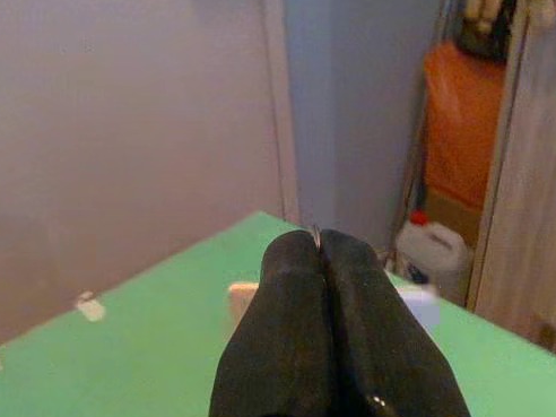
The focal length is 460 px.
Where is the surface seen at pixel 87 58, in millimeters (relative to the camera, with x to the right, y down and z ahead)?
(-276, -218, 668)

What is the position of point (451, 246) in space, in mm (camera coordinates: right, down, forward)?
(359, 80, 947)

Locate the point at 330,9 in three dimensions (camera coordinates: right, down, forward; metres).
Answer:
(0.095, -0.360, 0.835)

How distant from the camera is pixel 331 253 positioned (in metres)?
0.085

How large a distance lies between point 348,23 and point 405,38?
5.65 inches

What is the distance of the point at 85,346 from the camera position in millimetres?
418

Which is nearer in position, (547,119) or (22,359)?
(22,359)

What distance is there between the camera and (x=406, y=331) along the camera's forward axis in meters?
0.065

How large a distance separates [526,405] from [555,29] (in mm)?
527

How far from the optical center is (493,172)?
2.555 feet

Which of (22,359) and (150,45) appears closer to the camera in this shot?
(22,359)

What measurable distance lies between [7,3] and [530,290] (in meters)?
0.907

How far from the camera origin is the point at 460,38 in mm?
875

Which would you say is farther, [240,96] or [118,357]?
[240,96]

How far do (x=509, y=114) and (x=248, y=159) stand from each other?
450mm

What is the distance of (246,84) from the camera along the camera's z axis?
0.814 meters

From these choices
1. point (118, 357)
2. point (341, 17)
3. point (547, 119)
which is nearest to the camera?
point (118, 357)

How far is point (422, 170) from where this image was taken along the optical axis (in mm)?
1057

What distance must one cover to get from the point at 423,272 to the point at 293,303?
97.7 centimetres

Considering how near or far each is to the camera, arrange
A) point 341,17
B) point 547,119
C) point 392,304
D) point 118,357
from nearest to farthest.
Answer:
point 392,304 < point 118,357 < point 547,119 < point 341,17

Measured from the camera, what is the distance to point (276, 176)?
914mm

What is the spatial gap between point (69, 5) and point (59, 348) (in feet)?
1.534

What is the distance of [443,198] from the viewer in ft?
3.333
